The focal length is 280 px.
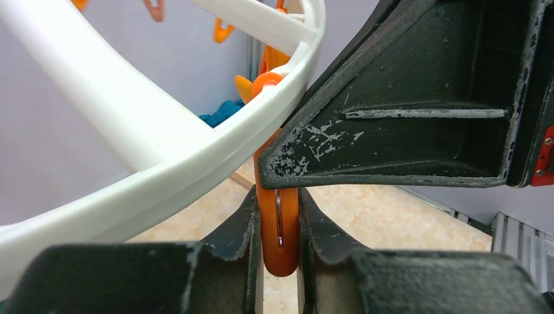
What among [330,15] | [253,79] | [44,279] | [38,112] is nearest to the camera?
[44,279]

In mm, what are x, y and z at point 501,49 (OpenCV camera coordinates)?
(63, -31, 79)

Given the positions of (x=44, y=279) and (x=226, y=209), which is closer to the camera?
(x=44, y=279)

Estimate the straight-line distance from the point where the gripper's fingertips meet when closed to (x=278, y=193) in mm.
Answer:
48

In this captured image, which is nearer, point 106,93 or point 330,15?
point 106,93

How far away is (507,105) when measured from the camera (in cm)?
8.0

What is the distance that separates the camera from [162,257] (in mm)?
34

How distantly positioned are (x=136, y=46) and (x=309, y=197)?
571 mm

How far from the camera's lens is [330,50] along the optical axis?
0.695 m

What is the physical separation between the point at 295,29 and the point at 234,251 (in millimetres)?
95

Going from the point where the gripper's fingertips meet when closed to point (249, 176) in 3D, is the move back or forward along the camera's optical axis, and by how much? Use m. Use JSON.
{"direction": "forward", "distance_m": 0.504}

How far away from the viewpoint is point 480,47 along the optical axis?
85mm

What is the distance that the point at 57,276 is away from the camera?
3.1 cm

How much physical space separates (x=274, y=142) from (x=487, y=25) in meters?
0.072

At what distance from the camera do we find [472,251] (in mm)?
33

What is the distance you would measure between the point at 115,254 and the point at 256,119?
0.060 metres

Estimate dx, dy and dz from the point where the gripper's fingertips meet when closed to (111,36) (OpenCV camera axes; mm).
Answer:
(-309, -238, 357)

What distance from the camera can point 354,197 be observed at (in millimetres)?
646

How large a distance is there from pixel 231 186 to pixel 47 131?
0.350 metres

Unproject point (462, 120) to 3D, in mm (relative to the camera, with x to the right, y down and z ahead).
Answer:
(59, -12, 91)

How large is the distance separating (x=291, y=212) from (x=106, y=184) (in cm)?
64.7

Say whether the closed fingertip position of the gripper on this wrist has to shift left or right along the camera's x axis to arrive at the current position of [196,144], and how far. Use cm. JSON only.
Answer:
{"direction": "left", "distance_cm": 2.3}

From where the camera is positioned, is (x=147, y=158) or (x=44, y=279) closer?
(x=44, y=279)

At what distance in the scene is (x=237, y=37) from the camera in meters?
0.763

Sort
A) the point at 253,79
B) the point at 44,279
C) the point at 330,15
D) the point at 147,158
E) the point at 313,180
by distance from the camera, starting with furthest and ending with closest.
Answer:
the point at 253,79, the point at 330,15, the point at 313,180, the point at 147,158, the point at 44,279

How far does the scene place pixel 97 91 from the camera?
0.081 metres

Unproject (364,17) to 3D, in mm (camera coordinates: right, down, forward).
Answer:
(182, -303, 612)
